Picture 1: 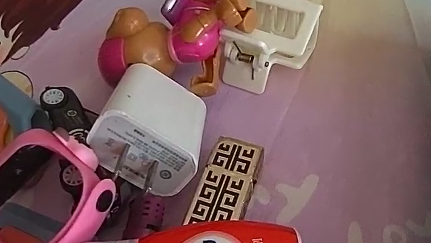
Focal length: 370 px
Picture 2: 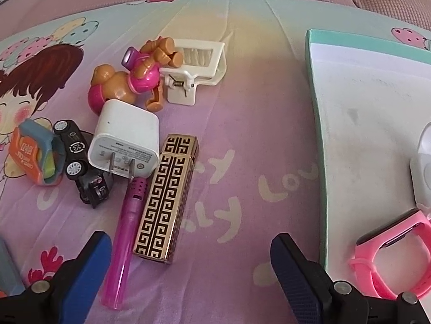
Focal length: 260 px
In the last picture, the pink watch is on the right.
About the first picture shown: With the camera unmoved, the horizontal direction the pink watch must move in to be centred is right.
